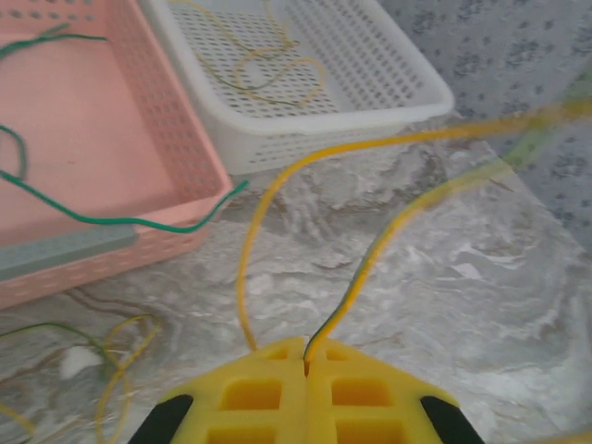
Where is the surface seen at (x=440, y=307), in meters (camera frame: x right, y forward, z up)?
(0.136, 0.351, -0.083)

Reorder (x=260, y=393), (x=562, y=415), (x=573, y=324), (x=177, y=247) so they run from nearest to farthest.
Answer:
(x=260, y=393), (x=177, y=247), (x=562, y=415), (x=573, y=324)

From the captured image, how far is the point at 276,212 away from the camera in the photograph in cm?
34.2

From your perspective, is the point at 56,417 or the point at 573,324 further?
the point at 573,324

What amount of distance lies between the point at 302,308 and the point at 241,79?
274 millimetres

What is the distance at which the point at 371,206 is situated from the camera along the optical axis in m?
0.391

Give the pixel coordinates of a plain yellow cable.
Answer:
(248, 250)

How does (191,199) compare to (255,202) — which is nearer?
(191,199)

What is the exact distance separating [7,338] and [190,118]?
0.587ft

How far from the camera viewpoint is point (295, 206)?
13.93 inches

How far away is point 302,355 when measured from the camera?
0.079 meters

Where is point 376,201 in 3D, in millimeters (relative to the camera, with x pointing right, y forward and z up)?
(84, 399, 23)

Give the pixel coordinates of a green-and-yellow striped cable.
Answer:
(376, 248)

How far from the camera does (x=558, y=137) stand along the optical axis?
0.542 m

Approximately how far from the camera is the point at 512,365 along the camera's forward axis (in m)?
0.344

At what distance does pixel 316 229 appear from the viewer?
13.70 inches

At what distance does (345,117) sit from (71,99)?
9.68 inches

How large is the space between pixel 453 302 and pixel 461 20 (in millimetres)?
492

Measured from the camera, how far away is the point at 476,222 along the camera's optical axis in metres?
0.443

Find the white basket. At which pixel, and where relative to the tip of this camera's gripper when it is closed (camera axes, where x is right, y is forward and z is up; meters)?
(407, 87), offset (0.115, 0.301, 0.182)
